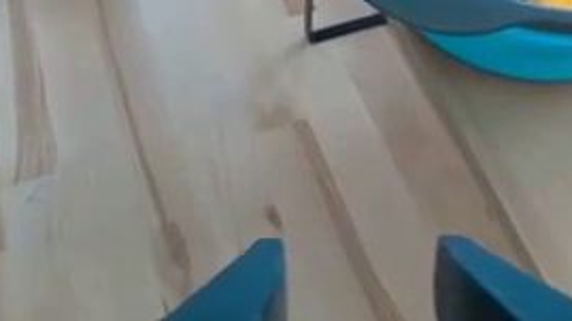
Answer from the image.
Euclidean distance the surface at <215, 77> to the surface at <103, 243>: 15.2 centimeters.
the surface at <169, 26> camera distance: 55.7 centimeters.
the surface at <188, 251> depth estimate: 45.3 centimeters.
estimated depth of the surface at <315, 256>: 44.9 centimeters.
